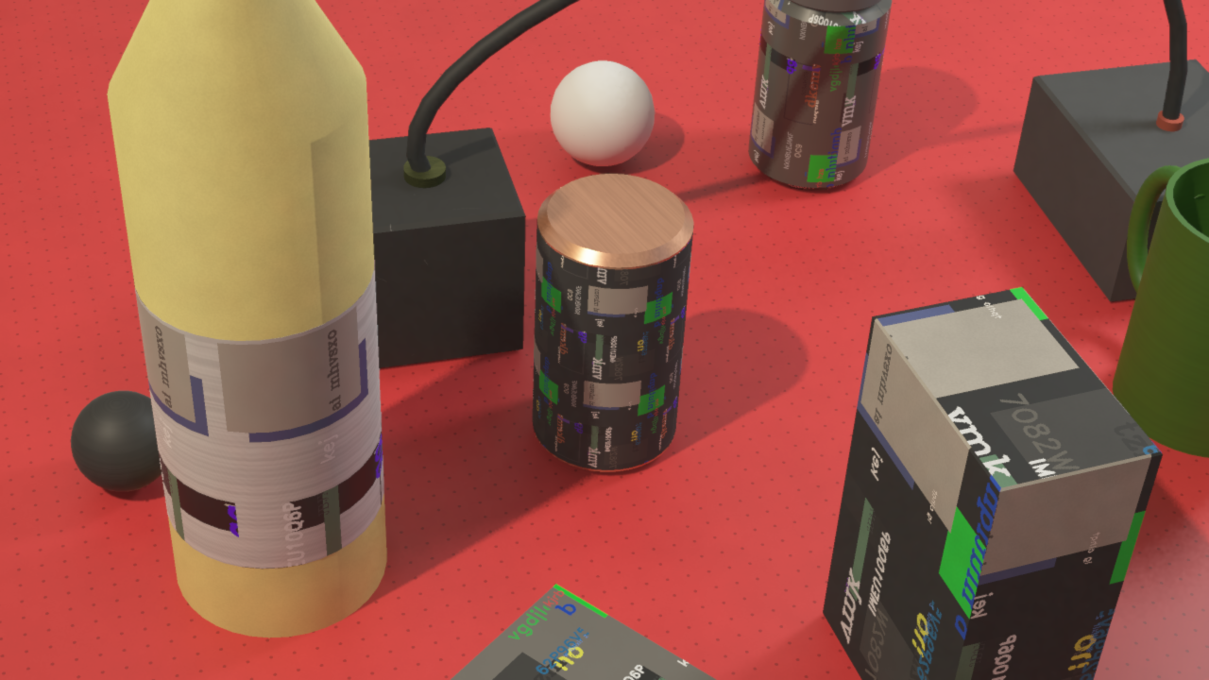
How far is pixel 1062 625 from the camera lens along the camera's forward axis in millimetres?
681

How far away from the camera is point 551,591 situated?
769 millimetres

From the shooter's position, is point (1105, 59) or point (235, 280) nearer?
point (235, 280)

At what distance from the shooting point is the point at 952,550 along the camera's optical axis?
661 millimetres

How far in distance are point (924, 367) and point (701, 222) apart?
1.148 feet

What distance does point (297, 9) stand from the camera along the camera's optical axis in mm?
626

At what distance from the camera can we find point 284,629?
76.5cm

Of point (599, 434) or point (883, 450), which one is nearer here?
point (883, 450)

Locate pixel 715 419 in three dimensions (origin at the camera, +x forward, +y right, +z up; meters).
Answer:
(0.882, 0.052, -0.037)

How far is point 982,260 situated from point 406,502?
0.344 meters

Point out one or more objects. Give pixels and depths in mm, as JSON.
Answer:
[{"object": "box", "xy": [983, 500], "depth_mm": 632}, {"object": "mug", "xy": [1169, 312], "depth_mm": 846}]

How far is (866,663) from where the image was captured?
75.4cm

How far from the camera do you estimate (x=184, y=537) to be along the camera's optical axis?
750 millimetres

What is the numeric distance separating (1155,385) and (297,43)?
1.462 ft

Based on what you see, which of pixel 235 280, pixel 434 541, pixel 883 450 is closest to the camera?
pixel 235 280

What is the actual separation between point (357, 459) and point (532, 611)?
9.5 centimetres

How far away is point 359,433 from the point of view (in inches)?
28.61

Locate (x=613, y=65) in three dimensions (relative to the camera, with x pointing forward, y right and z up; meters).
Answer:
(1.016, 0.005, 0.147)
